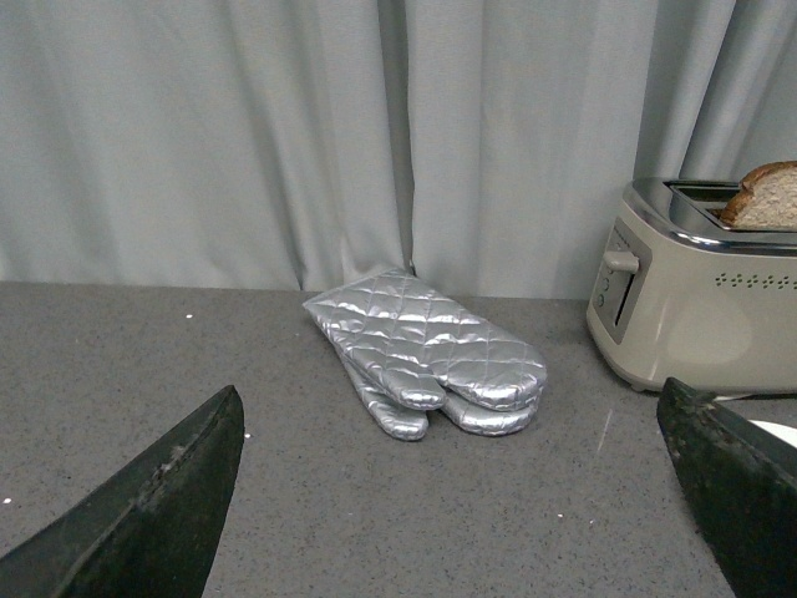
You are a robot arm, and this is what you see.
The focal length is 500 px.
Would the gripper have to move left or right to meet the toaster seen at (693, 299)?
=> right
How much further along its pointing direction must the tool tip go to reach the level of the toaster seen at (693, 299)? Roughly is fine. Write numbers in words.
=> three hundred fifteen millimetres
